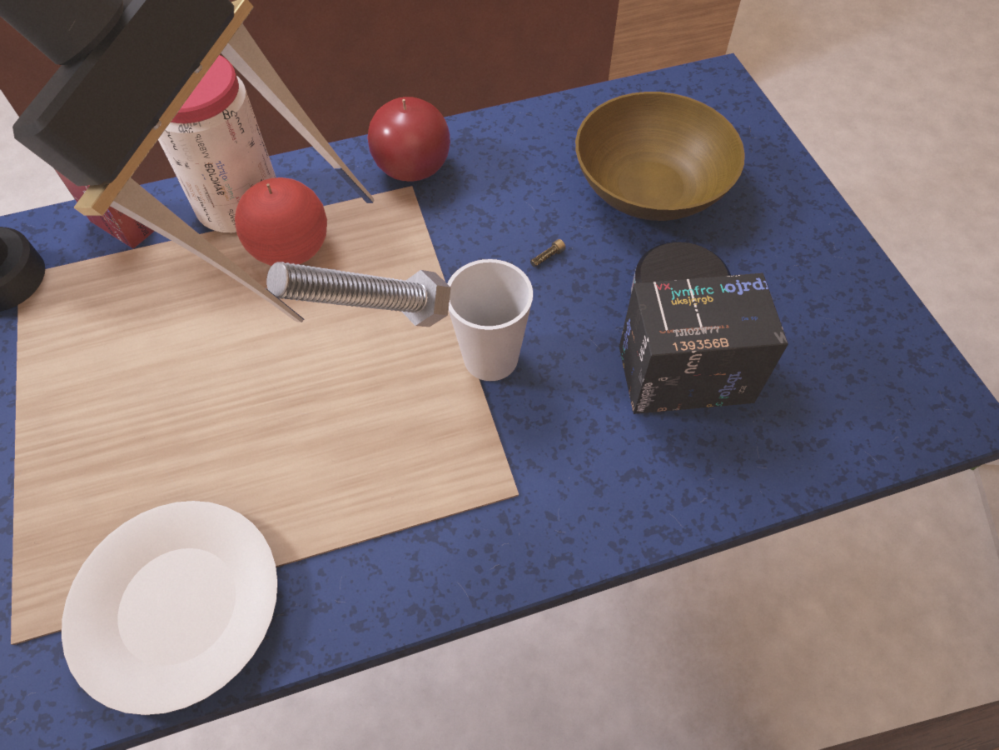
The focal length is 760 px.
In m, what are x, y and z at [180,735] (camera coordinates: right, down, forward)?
(-0.569, 0.641, 1.356)

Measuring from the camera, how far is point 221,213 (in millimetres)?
708

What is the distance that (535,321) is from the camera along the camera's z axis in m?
0.685

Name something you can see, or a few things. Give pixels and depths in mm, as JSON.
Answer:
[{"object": "plate", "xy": [169, 607], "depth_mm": 548}, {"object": "cup", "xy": [489, 305], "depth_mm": 638}]

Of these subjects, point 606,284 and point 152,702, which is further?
point 606,284

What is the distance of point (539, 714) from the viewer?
1370 mm

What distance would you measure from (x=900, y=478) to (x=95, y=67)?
1.975 ft

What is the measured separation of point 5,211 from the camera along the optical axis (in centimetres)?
201.0

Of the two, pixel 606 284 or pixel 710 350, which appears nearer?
pixel 710 350

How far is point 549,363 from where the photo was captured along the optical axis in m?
0.662

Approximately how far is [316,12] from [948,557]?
1.503 m

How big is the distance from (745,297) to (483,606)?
30.5 centimetres

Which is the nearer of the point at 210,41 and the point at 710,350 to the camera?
the point at 210,41

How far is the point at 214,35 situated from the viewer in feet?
1.141

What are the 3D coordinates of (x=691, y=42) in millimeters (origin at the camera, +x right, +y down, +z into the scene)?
(504, -871, 1999)

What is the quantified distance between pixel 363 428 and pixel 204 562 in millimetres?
156

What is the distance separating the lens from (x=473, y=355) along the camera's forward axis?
0.613 metres

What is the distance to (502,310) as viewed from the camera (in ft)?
2.099
